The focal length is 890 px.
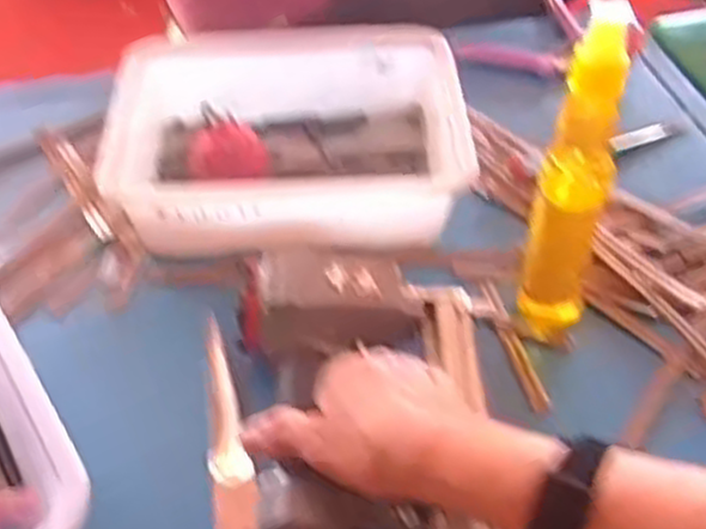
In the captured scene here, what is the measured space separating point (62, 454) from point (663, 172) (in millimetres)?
541

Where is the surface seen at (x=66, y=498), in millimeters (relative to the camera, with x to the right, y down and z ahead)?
(-148, 120, 460)

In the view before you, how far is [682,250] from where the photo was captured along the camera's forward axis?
2.161 ft

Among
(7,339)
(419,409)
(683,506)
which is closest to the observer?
(683,506)

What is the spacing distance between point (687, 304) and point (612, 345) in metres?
0.057

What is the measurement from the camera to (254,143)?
670 mm

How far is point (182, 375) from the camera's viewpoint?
621 millimetres

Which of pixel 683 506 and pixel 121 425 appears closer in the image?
pixel 683 506

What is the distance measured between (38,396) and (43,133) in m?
0.332

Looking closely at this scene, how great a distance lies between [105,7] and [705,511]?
1.620 m

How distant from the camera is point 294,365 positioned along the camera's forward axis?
1.787ft

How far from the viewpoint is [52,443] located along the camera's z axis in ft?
1.552

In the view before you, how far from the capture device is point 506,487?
15.77 inches

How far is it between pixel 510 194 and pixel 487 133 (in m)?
0.072

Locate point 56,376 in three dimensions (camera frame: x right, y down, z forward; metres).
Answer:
(-0.200, 0.075, 0.597)

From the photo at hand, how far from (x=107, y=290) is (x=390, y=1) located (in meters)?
0.594

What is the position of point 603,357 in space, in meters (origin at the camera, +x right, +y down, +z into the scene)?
(0.167, 0.061, 0.611)

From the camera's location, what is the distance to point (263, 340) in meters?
0.552

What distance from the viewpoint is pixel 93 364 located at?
0.607m

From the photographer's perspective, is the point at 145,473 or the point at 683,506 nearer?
the point at 683,506

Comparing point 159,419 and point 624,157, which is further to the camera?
point 624,157

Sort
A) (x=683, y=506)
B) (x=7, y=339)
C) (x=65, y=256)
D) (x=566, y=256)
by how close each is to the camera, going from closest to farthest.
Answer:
(x=683, y=506) < (x=7, y=339) < (x=566, y=256) < (x=65, y=256)

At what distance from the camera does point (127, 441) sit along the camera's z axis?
59.9 cm
